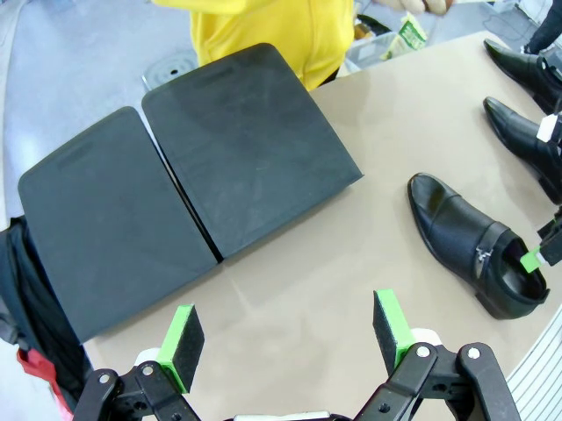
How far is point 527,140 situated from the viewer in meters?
0.47

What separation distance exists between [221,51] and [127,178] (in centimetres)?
29.1

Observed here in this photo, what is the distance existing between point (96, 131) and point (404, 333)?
1.421 feet

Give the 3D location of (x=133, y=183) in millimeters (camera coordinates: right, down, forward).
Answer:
(-191, -41, 373)

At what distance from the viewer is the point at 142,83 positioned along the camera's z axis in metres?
1.68

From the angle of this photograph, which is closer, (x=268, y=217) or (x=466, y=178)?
(x=268, y=217)

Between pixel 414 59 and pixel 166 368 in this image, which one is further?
pixel 414 59

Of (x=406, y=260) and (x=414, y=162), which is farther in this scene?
(x=414, y=162)

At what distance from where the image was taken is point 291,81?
427mm

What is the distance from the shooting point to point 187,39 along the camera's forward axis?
1.83 m

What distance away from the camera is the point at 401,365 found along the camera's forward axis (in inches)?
3.39

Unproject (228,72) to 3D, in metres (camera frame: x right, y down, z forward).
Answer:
(-0.077, -0.203, 0.415)

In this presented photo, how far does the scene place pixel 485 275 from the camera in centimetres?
36.3

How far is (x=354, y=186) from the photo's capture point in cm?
48.2

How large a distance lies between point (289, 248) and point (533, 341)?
1.456 feet

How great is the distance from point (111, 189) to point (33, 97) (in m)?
2.23

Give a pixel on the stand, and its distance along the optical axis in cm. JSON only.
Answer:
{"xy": [246, 149], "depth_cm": 40.2}

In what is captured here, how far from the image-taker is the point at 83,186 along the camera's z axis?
1.184 feet
